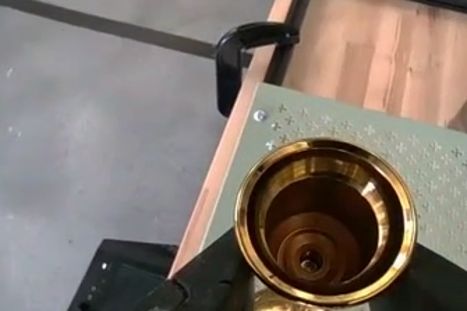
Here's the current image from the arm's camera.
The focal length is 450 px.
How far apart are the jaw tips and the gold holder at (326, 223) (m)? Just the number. 0.009
